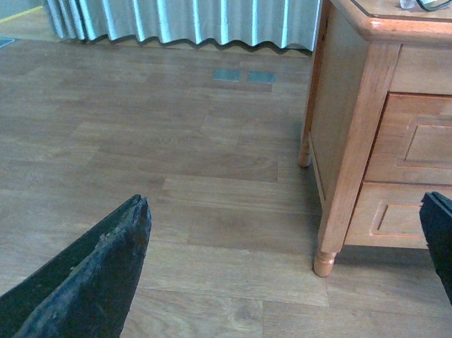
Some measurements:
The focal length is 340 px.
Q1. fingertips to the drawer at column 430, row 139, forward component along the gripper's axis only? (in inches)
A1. 13.0 inches

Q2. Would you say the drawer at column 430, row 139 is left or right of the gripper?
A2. right

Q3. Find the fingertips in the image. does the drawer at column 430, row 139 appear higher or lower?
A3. higher

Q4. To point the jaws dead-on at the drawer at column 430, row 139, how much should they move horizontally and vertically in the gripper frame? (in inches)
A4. 9.7 inches right / 6.6 inches down

